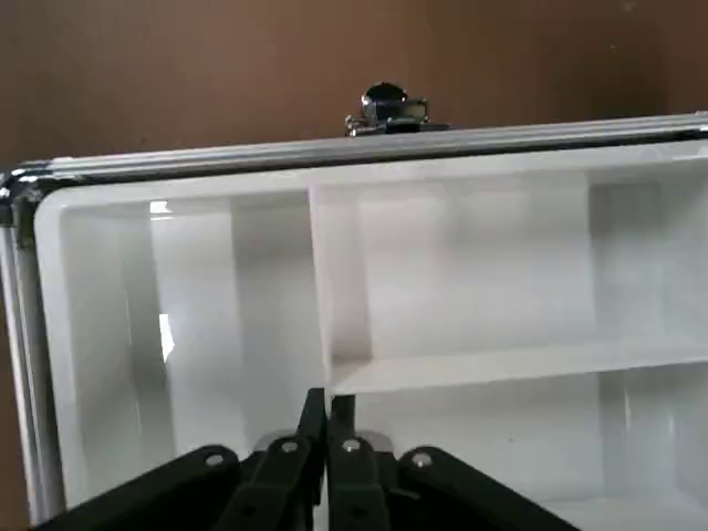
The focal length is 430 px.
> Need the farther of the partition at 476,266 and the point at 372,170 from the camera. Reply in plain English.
In this photo, of the partition at 476,266 and the point at 372,170, the more distant one is the partition at 476,266.
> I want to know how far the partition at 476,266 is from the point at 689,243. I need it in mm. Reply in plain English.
Going straight from the partition at 476,266 to the point at 689,243 covers 78 mm.
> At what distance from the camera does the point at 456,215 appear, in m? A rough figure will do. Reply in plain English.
The depth of the point at 456,215 is 0.17 m.
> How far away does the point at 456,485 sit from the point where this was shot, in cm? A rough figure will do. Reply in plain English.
From where the picture was taken, the point at 456,485 is about 9 cm away.
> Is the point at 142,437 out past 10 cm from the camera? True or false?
True.
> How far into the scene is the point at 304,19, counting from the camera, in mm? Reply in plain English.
The range from the camera to the point at 304,19 is 247 mm.
